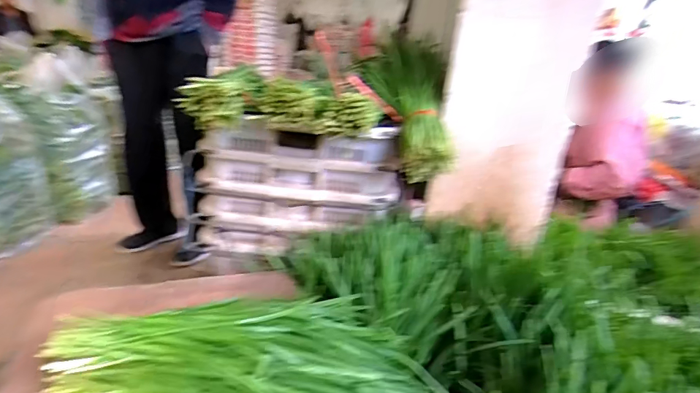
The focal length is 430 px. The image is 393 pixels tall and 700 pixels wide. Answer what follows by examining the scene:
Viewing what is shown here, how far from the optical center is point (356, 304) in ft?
2.58

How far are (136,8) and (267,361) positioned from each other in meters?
1.19

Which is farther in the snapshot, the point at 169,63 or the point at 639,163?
the point at 639,163

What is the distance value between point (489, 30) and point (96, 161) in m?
1.61

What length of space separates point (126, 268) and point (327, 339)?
1.22 m

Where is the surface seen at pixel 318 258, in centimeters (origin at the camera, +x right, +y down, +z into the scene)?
(-6.3, 12.4, 84.7)

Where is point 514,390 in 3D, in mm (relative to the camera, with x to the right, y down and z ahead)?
(251, 296, 648)

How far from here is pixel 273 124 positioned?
818 mm

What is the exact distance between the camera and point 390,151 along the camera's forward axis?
3.123ft

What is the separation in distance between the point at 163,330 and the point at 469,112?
69.6 cm

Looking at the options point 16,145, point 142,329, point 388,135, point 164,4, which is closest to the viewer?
point 142,329

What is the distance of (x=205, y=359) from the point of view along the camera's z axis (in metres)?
0.55

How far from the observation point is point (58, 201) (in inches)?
62.80

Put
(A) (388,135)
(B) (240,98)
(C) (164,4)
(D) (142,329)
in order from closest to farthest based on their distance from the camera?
(D) (142,329), (B) (240,98), (A) (388,135), (C) (164,4)

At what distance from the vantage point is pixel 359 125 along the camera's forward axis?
0.80m

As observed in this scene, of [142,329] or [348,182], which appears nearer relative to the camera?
[142,329]

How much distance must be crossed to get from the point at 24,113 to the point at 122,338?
1.33 m

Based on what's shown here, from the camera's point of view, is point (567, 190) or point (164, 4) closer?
point (164, 4)

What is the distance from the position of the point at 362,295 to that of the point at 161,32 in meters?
0.95

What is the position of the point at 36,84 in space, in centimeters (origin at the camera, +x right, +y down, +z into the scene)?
(-120.8, -43.2, 163.7)

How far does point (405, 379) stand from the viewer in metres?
0.67

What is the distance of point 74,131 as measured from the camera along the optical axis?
1.65 meters

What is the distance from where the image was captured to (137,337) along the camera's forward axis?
557 mm
